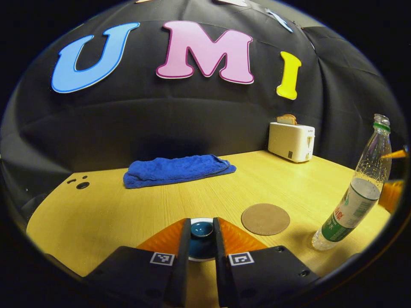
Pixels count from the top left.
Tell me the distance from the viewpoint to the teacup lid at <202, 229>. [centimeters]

Roughly 12.0 centimeters.

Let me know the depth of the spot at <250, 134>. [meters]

0.597 meters, roughly.

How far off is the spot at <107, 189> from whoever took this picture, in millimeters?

The depth is 324 millimeters.

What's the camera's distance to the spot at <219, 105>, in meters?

About 0.477 meters.

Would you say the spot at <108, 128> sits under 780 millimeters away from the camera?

Yes.

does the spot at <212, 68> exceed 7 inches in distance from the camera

Yes.

